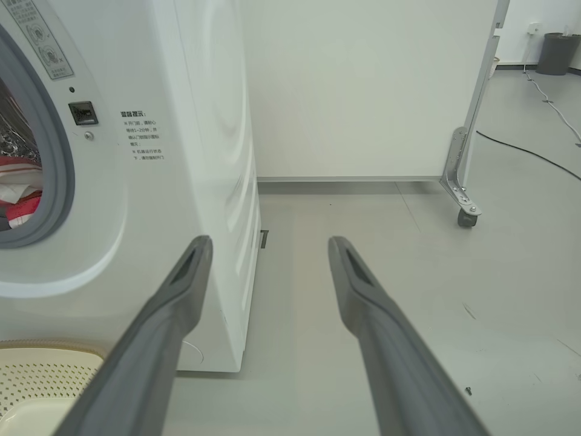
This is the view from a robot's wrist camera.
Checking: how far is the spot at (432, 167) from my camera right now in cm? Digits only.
97.1
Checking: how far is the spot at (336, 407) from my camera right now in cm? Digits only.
48.4
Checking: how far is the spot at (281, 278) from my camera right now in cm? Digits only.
73.3
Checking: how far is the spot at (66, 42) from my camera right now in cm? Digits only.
23.3
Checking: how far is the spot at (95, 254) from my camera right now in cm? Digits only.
35.5
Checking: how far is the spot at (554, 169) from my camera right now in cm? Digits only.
120.9
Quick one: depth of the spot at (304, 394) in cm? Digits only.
50.0
